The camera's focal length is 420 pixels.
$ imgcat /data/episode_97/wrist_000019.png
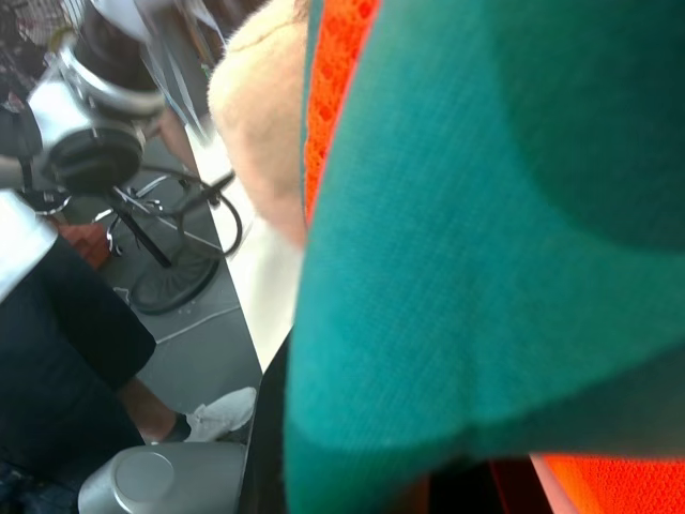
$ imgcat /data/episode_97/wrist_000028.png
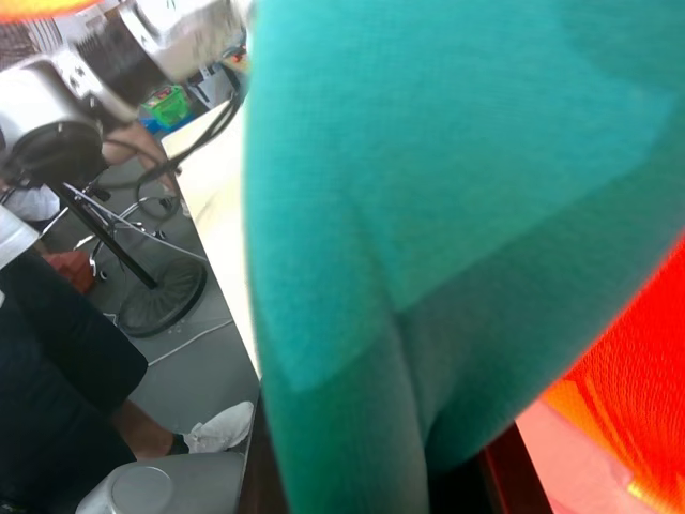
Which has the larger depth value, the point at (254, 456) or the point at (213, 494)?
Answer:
the point at (213, 494)
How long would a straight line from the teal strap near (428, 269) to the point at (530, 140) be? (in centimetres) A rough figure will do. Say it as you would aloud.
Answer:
two centimetres
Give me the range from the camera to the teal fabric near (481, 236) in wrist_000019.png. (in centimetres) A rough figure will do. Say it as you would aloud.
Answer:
five centimetres
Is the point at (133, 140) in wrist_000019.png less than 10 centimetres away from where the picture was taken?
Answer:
no
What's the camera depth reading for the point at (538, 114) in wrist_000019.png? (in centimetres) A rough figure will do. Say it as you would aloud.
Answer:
five centimetres
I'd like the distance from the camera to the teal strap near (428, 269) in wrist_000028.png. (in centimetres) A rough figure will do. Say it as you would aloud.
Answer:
five centimetres
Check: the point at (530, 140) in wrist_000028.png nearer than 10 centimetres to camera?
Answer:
yes
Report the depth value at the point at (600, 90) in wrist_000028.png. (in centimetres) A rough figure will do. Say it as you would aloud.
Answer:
five centimetres
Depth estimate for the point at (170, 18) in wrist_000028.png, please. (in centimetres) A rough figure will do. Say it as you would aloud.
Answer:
twenty-eight centimetres
